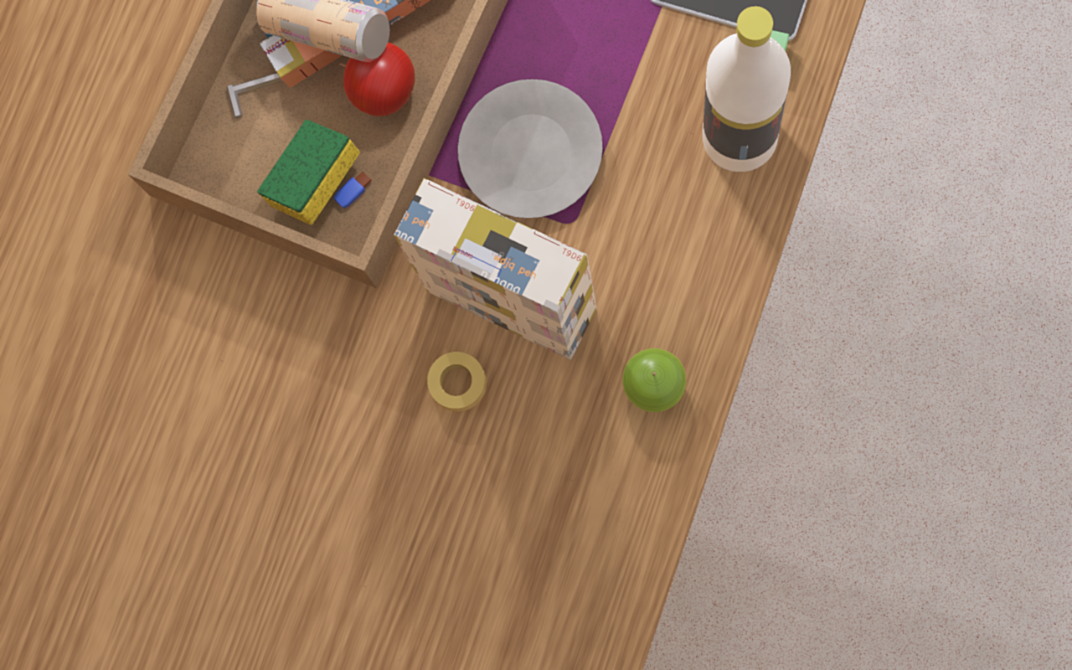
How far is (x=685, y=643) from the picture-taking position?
2.389m

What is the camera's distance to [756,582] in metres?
2.399

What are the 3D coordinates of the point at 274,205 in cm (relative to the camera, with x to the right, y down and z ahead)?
(-26.5, -13.1, 175.0)

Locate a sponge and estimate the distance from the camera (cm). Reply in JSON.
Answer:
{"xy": [308, 172], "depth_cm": 172.7}

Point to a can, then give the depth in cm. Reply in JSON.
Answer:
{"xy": [327, 25], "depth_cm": 169.0}

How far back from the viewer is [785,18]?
5.802 feet

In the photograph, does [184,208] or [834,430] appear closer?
[184,208]

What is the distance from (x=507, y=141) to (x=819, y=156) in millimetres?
872

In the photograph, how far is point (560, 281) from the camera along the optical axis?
1513 mm

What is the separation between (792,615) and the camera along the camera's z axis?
2.386 meters

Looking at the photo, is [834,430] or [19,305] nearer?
[19,305]

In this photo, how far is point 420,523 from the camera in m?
1.699

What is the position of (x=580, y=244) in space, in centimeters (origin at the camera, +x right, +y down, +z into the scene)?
(4.5, -9.2, 174.5)

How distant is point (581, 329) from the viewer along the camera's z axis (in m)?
1.694

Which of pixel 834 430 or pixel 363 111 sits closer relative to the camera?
pixel 363 111

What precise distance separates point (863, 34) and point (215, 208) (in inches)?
47.56

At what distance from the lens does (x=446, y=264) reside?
1.543m

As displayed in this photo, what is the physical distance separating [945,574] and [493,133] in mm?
1016

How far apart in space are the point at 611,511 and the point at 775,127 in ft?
1.320
